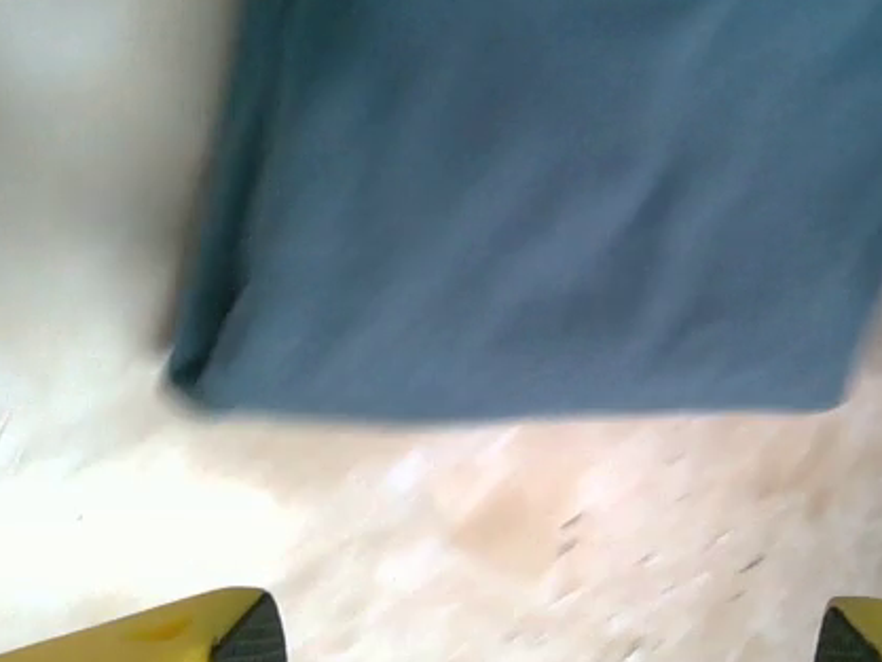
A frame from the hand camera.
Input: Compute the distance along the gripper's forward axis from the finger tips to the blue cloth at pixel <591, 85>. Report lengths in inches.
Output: ~4.4 inches
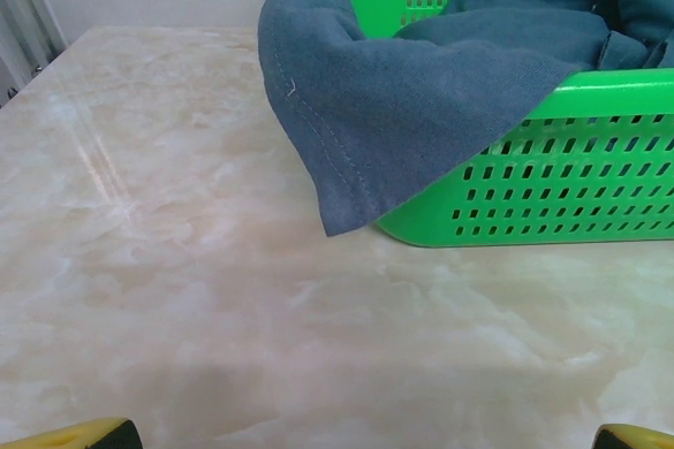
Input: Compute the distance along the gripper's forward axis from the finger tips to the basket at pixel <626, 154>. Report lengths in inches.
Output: ~4.0 inches
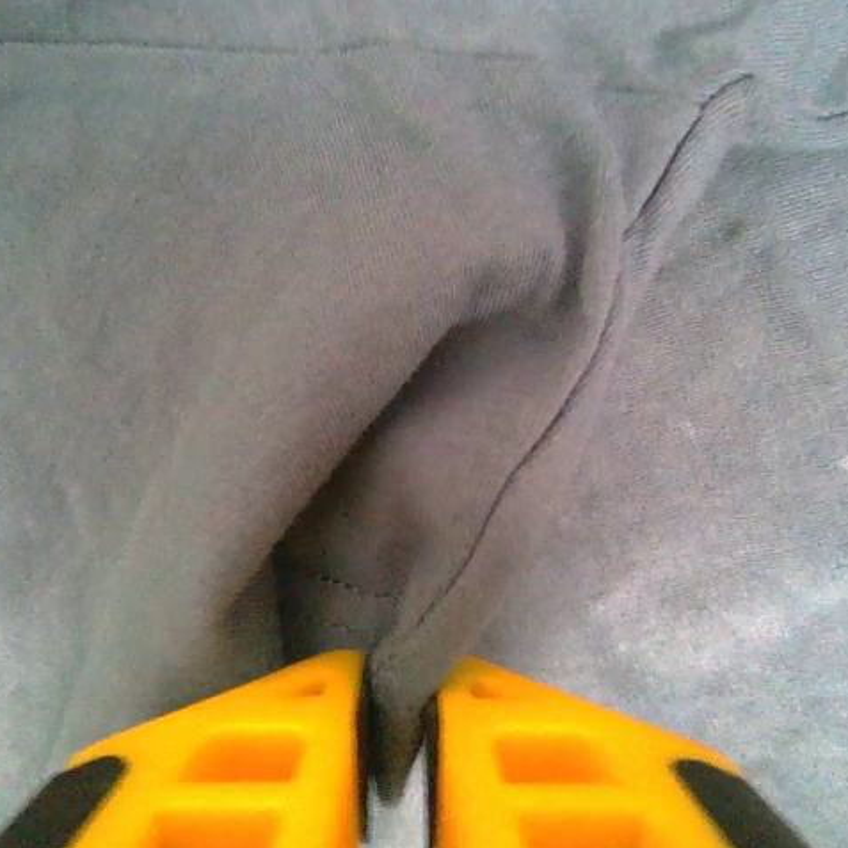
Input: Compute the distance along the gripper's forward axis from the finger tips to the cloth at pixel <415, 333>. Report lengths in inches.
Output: ~0.7 inches
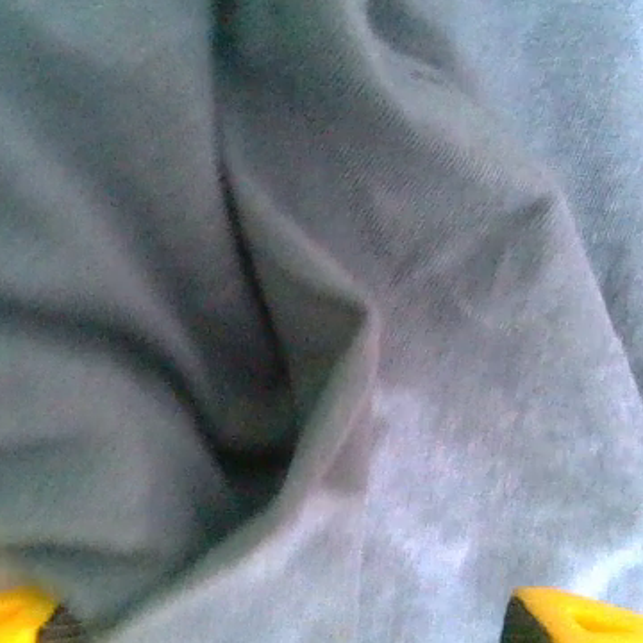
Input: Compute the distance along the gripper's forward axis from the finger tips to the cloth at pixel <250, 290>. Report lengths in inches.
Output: ~1.4 inches
